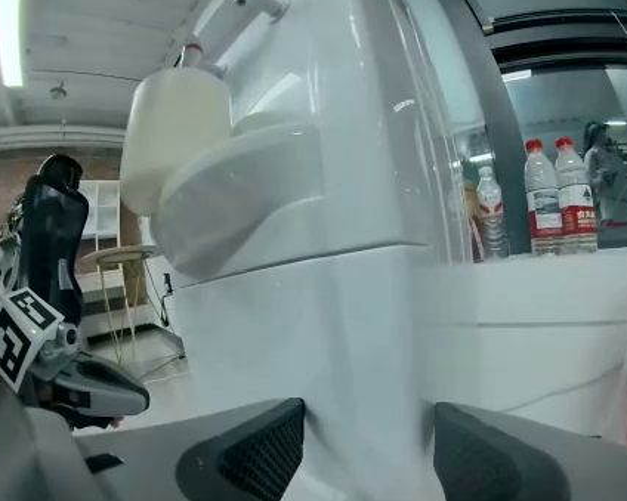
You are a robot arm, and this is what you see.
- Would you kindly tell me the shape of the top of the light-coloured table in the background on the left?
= The table top is round.
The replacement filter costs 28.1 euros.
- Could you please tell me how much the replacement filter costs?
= 28.1 euros
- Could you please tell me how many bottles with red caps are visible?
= There are two bottles with red caps.
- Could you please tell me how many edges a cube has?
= A cube has twelve edges.
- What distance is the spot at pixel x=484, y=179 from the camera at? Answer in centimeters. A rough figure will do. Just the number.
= 44
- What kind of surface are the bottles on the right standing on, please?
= A white ledge or countertop
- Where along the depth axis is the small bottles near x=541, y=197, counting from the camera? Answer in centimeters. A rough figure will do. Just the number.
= 27
